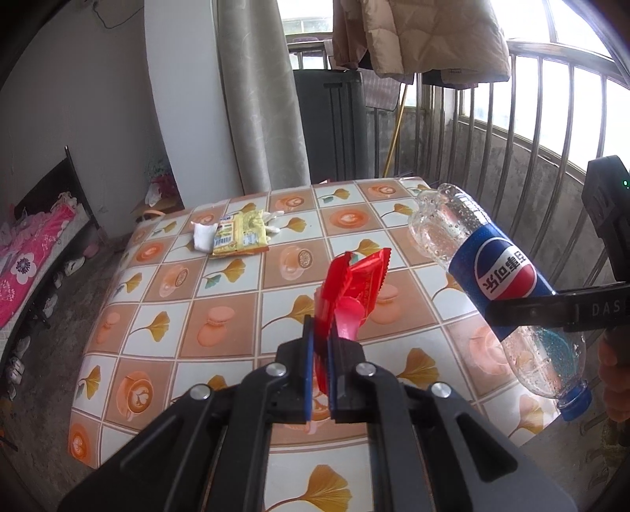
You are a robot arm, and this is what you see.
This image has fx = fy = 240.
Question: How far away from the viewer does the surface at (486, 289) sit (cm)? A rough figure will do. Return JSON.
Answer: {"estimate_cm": 15}

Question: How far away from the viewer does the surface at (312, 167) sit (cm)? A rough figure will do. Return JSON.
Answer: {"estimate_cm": 99}

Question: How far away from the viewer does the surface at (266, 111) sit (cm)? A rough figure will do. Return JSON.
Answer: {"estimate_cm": 78}

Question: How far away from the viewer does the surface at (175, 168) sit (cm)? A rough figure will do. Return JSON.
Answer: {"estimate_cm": 87}

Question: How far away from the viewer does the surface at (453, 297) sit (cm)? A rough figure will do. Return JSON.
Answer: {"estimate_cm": 27}

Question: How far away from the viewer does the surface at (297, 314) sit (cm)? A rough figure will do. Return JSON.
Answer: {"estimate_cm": 28}

